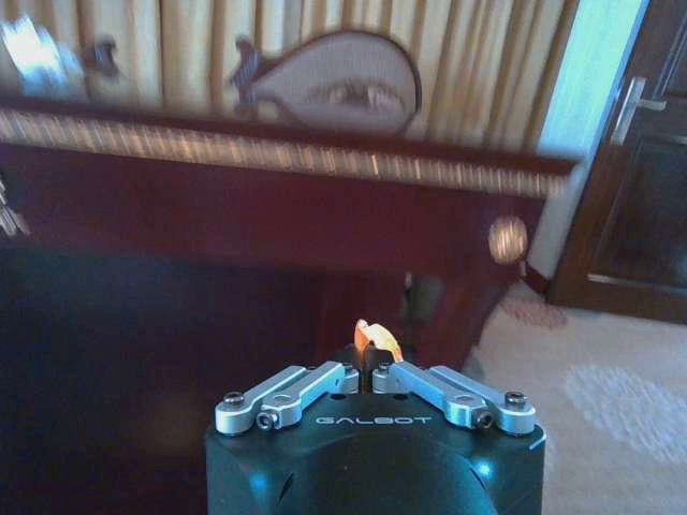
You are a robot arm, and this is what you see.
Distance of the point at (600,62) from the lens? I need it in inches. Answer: Looks like 70.7 inches.
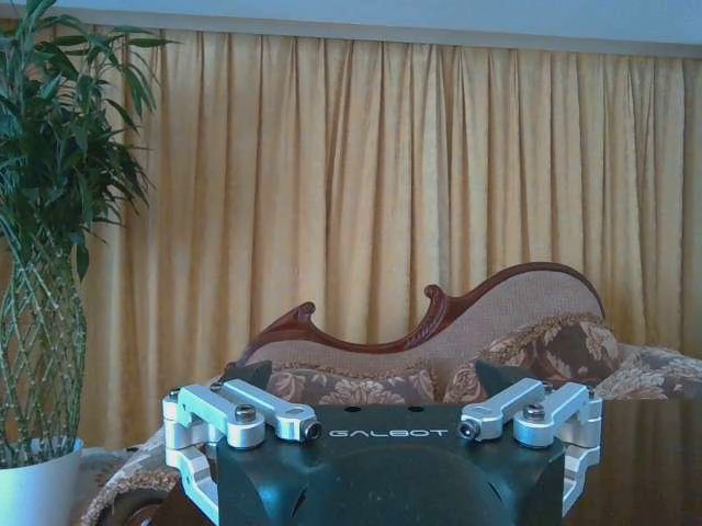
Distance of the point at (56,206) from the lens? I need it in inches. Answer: Looks like 63.6 inches.
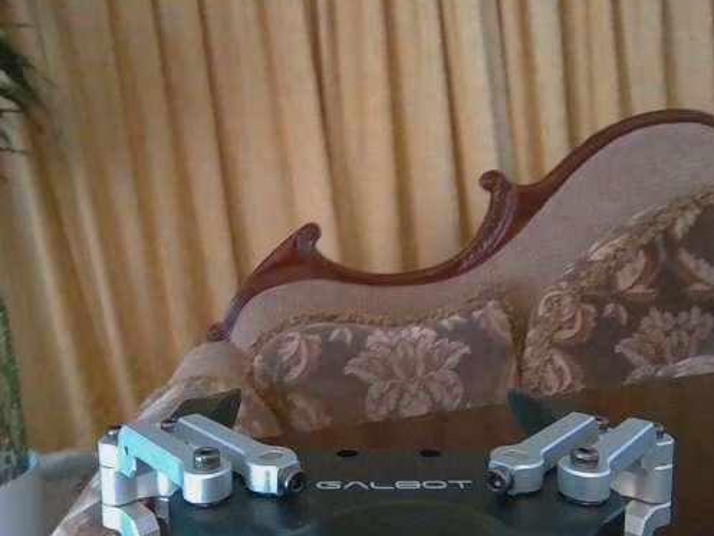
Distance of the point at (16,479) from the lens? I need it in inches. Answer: Looks like 61.8 inches.
